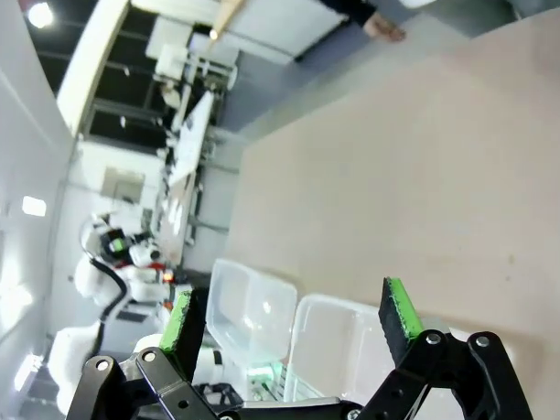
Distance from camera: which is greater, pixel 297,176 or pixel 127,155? Pixel 127,155
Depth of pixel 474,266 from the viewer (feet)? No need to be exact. 1 ft
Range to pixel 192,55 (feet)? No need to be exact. 14 ft
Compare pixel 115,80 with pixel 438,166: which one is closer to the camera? Pixel 438,166
